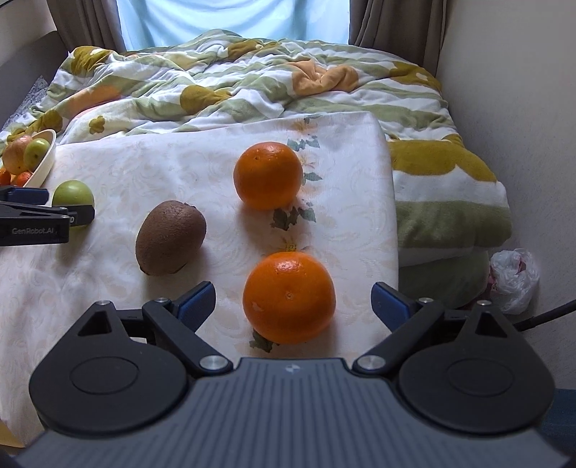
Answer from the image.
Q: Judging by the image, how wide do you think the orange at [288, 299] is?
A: 0.054 metres
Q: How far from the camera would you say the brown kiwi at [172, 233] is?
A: 0.174 metres
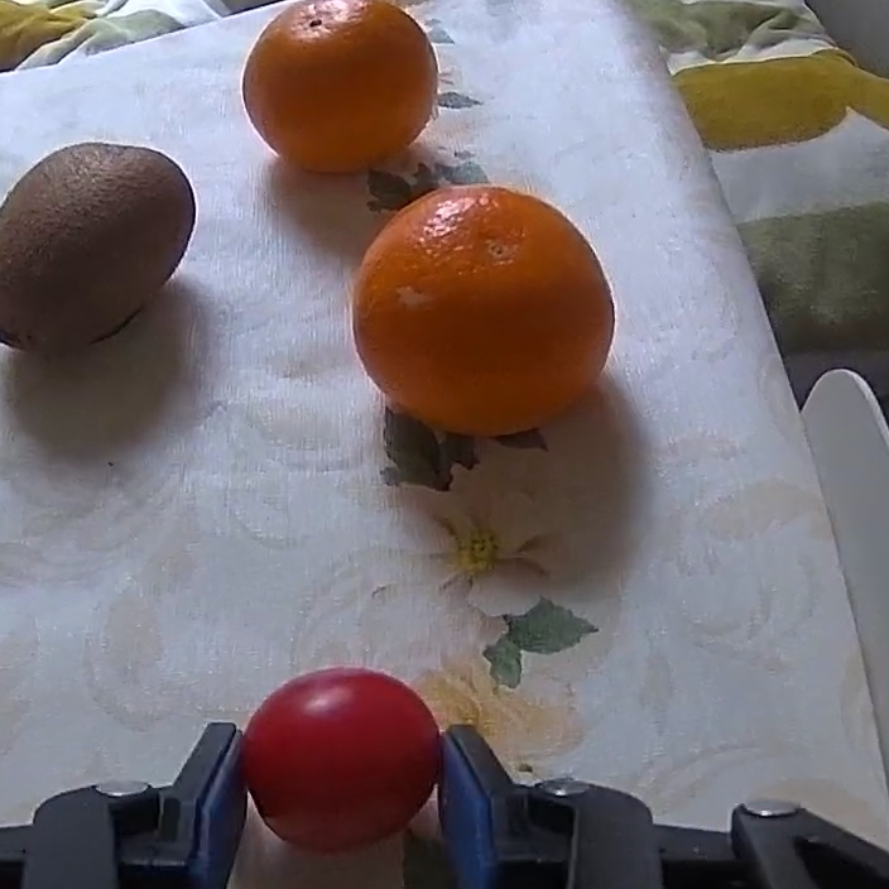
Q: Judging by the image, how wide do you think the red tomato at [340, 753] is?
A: 0.028 metres
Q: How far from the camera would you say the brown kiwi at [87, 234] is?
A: 0.207 metres
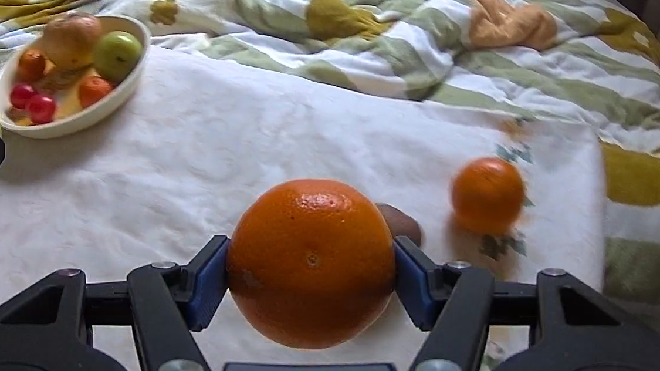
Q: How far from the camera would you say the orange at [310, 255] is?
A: 0.110 metres
